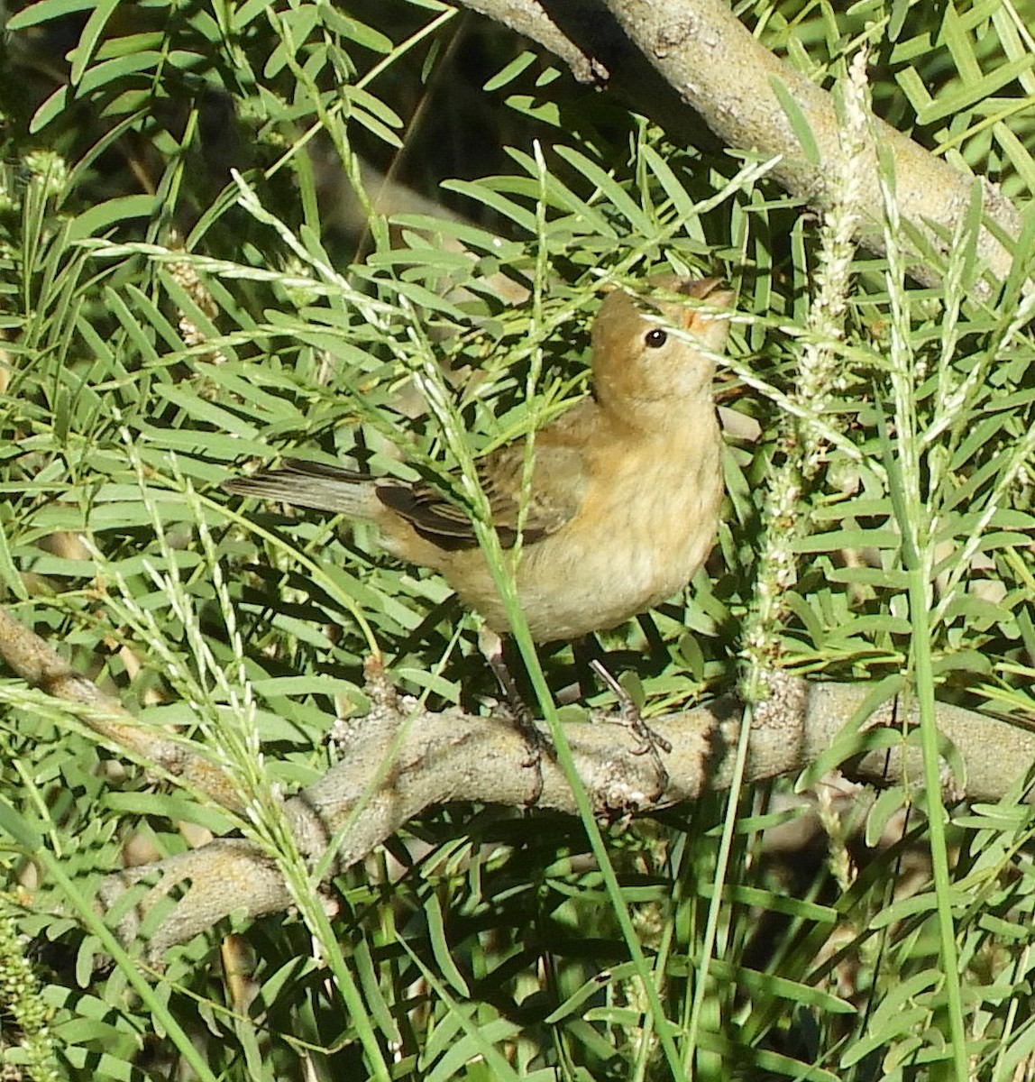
Who's closer to the camera, the brown bird located at (579, 481) or pixel (683, 735)?
Pixel (683, 735).
Has pixel (682, 555) got more than 0.9m of space between it and the camera? Return a boolean.
False
How far apart are the brown bird located at (579, 481) and pixel (585, 423) in real space, point to point?
0.013m.
When you look at this photo, can you tell me which of the two, pixel (585, 423) or pixel (618, 802), is positioned farther away from the camera that took it?
Pixel (585, 423).
What's the as-the-crow-flies distance from pixel (683, 735) to pixel (682, 555)?
0.034m.
